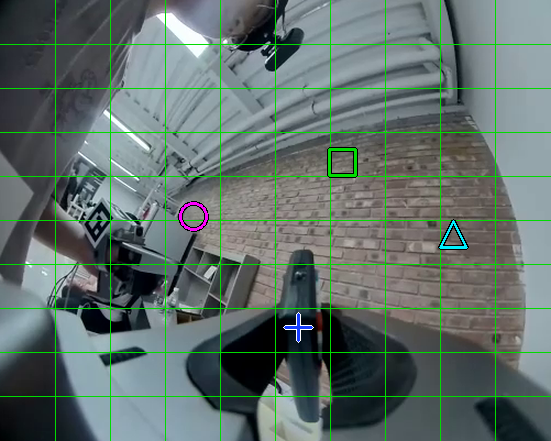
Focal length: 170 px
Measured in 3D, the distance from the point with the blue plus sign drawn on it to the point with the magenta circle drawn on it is 290.4cm.
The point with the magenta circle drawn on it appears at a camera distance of 262.9cm.
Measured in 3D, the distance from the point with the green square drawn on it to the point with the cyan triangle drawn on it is 85.5cm.
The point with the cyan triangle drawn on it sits 46.4cm from the camera.
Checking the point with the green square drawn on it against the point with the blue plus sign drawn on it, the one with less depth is the point with the blue plus sign drawn on it.
